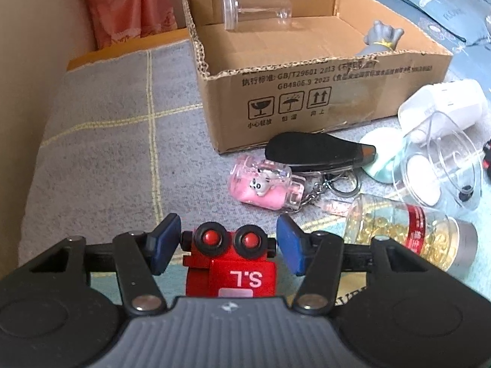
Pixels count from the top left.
After turning this image a quarter turn clockwise, is the pink keychain below or above the grey figurine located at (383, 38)?
[A] above [B] below
[A] above
Which fits the blank to make this true, closer to or farther from: 'the red toy vehicle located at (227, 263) is ___ the camera than the grey figurine'?
[A] closer to [B] farther from
[A] closer to
Leave the rightmost of the two items and take the other. Which one gets taken, the red toy vehicle or the grey figurine?
[A] the grey figurine [B] the red toy vehicle
[B] the red toy vehicle
To focus on the grey figurine instead of the red toy vehicle, should a photographer set the lens nearer or farther?
[A] farther [B] nearer
[A] farther
